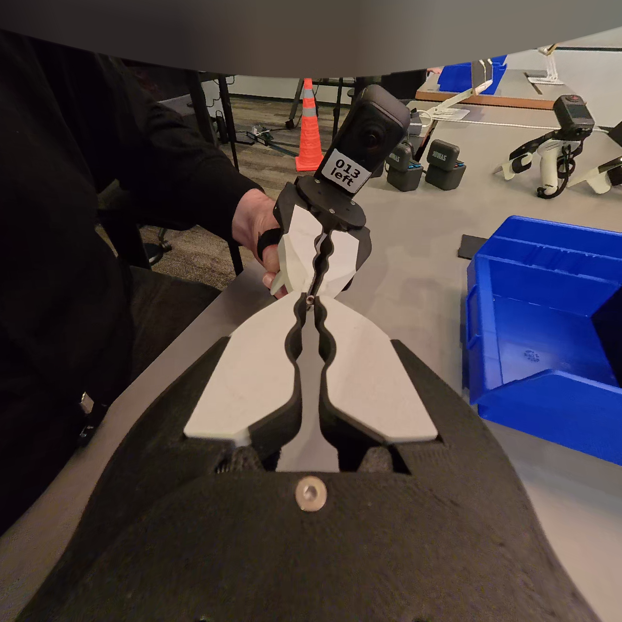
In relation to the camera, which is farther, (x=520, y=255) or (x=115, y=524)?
(x=520, y=255)

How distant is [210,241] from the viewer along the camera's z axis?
1.68m

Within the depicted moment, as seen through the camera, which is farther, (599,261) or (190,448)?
(599,261)

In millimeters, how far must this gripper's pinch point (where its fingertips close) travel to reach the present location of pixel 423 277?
290

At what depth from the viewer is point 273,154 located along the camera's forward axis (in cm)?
285.9

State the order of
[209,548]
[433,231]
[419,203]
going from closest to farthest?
[209,548]
[433,231]
[419,203]

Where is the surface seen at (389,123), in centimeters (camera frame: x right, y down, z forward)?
(5.8, -13.9, 19.3)

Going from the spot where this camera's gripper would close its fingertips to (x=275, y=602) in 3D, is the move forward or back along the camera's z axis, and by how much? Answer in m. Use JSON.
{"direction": "back", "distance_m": 0.107}

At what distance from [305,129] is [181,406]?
279.3 cm

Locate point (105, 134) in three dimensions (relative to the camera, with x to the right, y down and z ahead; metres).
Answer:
(-0.225, -0.193, 0.286)

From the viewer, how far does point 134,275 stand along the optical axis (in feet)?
1.23

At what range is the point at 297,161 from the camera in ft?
8.35

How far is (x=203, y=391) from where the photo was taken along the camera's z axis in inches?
2.95

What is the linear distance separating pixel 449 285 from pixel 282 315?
0.33 m

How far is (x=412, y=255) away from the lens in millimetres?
419

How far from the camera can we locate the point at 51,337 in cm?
19.2

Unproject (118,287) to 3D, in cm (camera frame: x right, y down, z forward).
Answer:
(-20.5, -2.5, 27.7)

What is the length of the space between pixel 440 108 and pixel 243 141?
266.8 centimetres

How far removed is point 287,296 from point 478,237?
1.514ft

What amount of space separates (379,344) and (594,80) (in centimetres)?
536.6

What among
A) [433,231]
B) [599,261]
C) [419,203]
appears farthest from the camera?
[419,203]

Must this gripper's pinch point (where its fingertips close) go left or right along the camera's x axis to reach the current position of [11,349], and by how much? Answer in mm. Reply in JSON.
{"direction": "left", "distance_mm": 191}

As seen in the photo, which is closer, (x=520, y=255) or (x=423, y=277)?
(x=520, y=255)

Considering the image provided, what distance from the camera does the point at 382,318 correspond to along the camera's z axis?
0.32 metres

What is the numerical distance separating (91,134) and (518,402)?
1.566ft

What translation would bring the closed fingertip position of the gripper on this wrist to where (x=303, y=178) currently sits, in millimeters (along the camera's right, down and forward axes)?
(-7, -113, 93)

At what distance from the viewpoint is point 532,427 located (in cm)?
22.0
